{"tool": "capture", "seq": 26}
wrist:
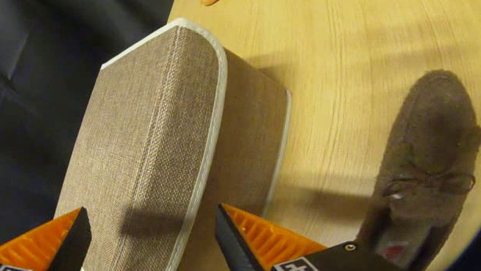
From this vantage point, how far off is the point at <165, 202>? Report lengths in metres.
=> 0.170 meters
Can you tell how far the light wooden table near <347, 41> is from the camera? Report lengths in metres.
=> 0.285 meters
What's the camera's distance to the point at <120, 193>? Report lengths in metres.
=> 0.171 meters
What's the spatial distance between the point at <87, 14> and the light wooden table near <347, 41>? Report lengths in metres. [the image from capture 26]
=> 0.918 meters
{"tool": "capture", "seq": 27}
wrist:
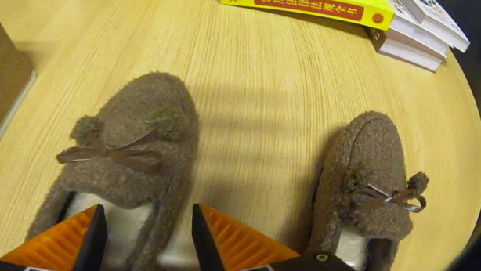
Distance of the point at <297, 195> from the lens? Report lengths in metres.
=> 0.230 meters
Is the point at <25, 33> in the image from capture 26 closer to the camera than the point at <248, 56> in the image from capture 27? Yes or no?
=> no
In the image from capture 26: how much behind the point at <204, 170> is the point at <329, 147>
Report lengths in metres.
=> 0.085 meters
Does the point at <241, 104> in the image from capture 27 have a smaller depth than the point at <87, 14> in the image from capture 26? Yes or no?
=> yes
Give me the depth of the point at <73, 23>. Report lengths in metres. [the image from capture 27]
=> 0.288 meters
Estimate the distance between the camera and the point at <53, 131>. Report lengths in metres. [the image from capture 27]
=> 0.212 meters
